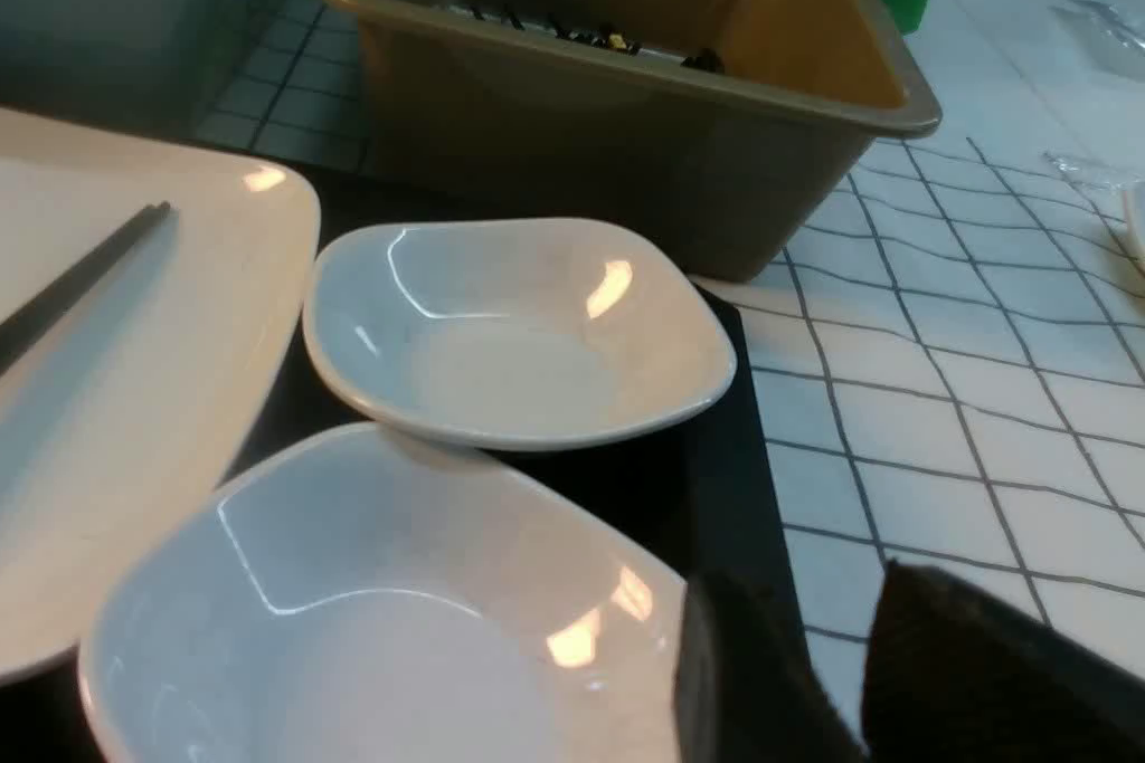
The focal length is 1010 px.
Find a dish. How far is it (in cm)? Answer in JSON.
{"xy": [521, 334], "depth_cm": 37.6}
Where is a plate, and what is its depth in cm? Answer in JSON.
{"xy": [397, 610], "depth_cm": 27.4}
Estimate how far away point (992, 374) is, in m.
0.419
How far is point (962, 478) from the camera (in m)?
0.367
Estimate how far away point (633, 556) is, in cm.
26.9
